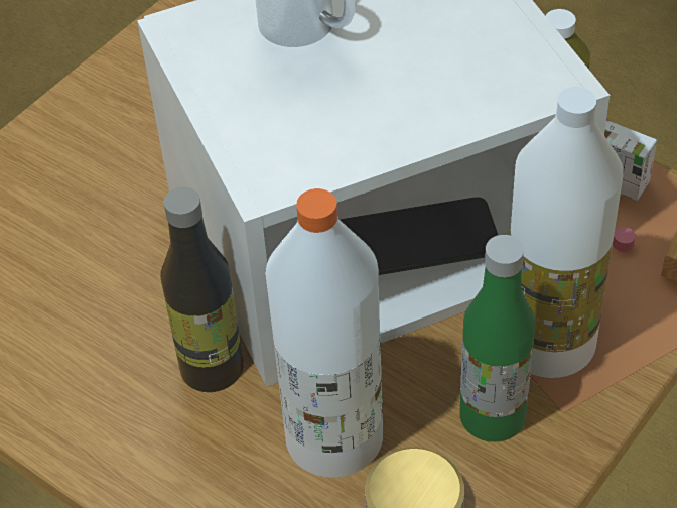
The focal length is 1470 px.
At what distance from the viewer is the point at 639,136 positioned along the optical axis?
1.46 m

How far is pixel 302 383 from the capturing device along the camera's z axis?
1.20 meters

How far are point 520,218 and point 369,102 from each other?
16.8 cm

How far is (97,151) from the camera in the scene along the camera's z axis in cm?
156.9

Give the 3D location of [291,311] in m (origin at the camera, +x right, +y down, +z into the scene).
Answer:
(-0.036, 0.044, 1.127)

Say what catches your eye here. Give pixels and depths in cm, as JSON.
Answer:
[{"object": "phone", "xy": [426, 234], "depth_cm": 144.3}, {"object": "bottle", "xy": [326, 340], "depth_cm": 114.3}, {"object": "cap", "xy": [624, 239], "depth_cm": 144.2}]

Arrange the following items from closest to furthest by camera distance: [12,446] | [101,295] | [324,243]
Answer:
[324,243]
[12,446]
[101,295]

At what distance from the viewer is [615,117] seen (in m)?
2.42

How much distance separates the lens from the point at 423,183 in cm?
149.8

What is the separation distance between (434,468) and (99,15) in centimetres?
159.1

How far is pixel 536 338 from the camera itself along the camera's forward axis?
4.317 feet

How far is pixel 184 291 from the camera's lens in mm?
1252

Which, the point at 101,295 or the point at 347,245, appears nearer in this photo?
the point at 347,245

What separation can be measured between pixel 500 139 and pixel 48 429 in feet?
1.60

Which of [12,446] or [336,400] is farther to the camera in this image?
[12,446]

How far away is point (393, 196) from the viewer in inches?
58.63

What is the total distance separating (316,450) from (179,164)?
1.039ft

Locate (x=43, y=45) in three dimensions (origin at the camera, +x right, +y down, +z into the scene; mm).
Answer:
(-519, -366, 2588)
